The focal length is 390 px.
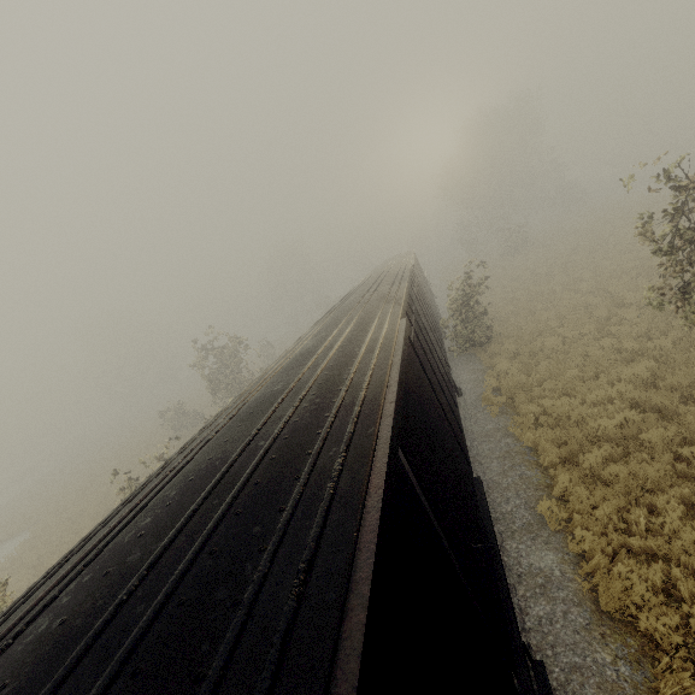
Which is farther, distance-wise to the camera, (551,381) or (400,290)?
(551,381)

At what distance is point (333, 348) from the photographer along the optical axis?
247 inches

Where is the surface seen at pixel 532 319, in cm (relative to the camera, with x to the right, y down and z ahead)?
(903, -137, 1909)

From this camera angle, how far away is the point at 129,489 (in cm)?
1293

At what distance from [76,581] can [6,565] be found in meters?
27.9

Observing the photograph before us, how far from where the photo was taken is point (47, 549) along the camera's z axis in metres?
20.5

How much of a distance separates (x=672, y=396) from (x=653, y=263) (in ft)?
36.4

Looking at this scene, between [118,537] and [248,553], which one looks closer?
[248,553]

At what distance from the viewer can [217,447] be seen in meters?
4.03

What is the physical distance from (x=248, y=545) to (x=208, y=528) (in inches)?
15.5

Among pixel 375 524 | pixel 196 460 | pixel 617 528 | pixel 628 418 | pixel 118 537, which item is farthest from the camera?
pixel 628 418

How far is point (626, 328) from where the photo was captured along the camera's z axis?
13875 millimetres

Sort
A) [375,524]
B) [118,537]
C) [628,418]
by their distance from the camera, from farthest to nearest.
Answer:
[628,418] > [118,537] > [375,524]

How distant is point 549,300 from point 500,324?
294cm

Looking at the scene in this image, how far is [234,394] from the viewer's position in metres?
24.5

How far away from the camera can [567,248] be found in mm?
29915

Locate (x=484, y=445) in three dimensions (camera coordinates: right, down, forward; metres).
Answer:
(3.88, 2.76, 11.15)

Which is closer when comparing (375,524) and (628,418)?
(375,524)
